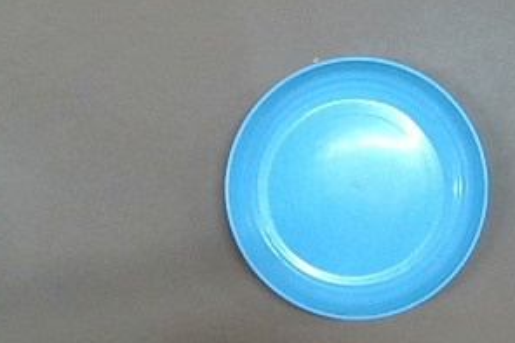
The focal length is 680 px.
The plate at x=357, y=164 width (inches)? Approximately 7.7 inches.
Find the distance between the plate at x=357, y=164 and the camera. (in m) Approximately 0.518 meters.
